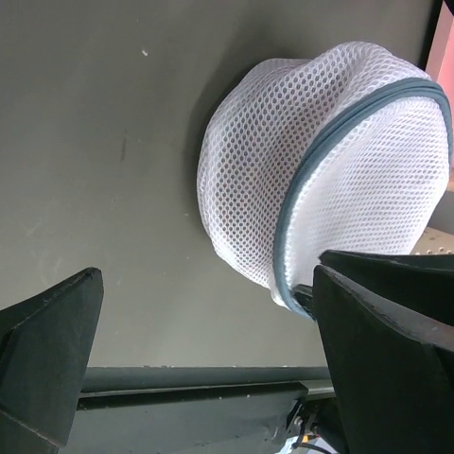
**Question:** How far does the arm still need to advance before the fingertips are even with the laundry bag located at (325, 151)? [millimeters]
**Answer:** 67 mm forward.

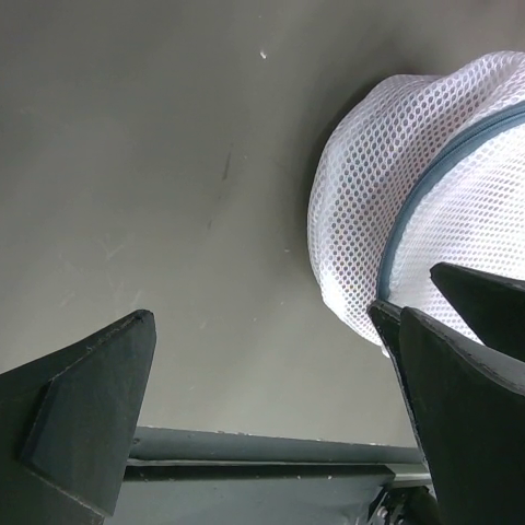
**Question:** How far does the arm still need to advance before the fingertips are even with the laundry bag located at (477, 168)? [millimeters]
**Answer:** 81 mm forward.

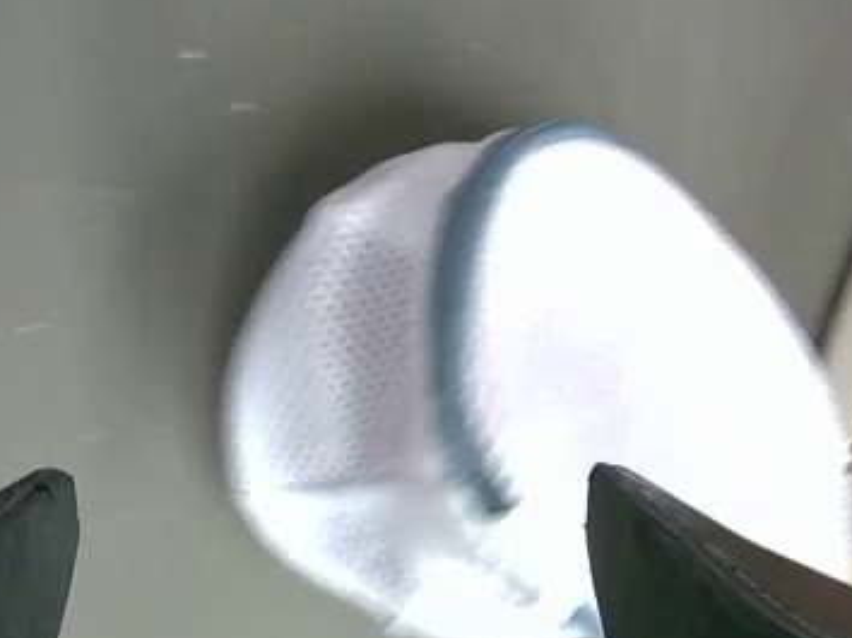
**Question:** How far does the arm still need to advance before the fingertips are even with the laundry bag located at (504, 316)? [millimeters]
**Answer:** 74 mm forward.

